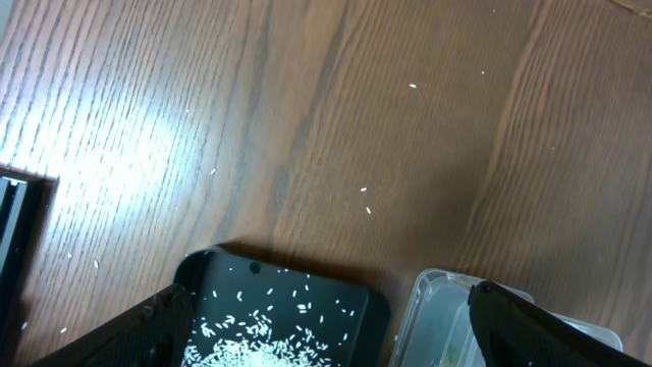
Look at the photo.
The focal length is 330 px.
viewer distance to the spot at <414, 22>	12.6 inches.
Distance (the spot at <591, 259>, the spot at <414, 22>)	12.9 inches.
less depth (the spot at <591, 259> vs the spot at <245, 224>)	The spot at <245, 224>.
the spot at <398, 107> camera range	12.7 inches.
